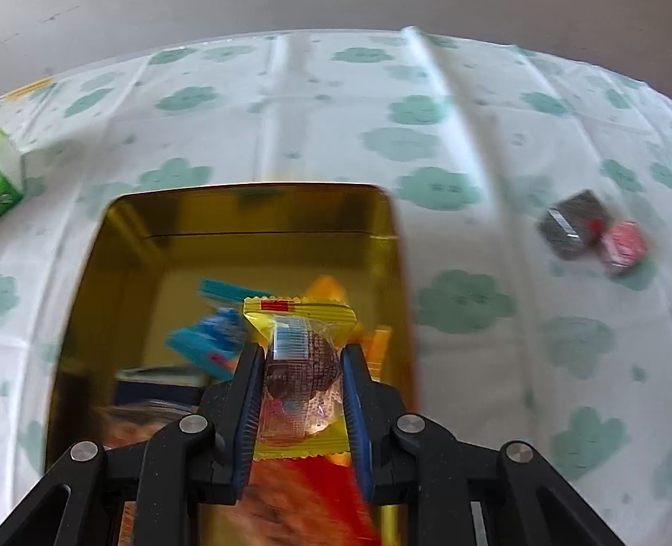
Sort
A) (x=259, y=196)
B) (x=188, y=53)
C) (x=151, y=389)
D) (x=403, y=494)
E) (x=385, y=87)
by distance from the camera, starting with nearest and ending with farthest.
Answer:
(x=403, y=494) → (x=151, y=389) → (x=259, y=196) → (x=385, y=87) → (x=188, y=53)

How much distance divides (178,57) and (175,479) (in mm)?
474

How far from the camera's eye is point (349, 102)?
1.037 feet

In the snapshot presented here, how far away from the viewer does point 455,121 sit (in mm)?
292

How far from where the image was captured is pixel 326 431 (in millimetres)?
111

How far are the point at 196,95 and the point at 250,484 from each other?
351 mm

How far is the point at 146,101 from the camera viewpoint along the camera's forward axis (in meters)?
0.326

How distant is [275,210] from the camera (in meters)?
0.217

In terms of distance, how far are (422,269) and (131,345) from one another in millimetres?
192

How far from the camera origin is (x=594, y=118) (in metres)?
0.333

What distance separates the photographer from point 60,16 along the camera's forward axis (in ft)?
2.364

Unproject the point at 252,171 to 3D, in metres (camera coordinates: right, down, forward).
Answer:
(-0.064, -0.078, 0.271)

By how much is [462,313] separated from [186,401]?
6.58 inches

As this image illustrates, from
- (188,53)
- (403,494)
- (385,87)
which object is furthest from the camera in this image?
(188,53)

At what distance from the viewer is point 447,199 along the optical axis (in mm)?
261

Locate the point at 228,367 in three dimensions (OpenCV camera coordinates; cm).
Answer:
(-5.5, 4.9, 18.0)

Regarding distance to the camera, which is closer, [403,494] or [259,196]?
[403,494]

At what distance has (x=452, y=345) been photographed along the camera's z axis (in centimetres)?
20.7

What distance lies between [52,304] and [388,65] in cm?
39.6

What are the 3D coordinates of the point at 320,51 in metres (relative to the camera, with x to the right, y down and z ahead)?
(-0.013, -0.255, 0.368)

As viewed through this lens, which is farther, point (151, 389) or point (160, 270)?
point (160, 270)

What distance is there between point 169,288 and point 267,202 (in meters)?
0.086

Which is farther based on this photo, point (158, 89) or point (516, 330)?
point (158, 89)
